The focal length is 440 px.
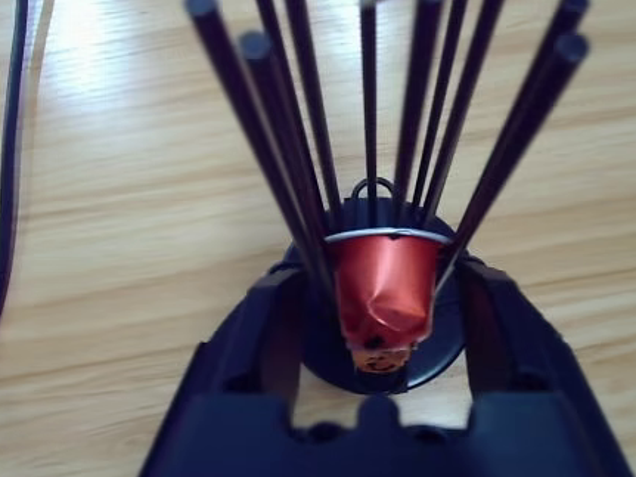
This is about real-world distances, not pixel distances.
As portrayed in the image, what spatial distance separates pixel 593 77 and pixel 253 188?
22.9 centimetres

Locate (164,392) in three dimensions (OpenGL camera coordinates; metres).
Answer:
(-0.080, -0.080, -0.233)

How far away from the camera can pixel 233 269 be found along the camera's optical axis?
0.254 m

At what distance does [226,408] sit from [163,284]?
20.7 cm

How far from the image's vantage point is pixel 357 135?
10.95 inches

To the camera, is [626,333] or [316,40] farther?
[316,40]

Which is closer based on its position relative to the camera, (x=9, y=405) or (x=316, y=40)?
(x=9, y=405)

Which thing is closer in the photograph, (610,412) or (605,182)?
(610,412)

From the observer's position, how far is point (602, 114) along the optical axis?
26.7cm

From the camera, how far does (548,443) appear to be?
50 mm

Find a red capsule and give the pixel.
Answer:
(384, 287)

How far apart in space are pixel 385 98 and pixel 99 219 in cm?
18.5

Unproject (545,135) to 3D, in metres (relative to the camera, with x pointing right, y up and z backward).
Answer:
(0.141, 0.065, -0.265)

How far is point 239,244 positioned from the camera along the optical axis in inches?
10.19

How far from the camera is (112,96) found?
0.303 meters

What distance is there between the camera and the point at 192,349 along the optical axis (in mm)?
240

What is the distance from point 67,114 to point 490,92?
264 mm

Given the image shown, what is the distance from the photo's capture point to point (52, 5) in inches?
13.15
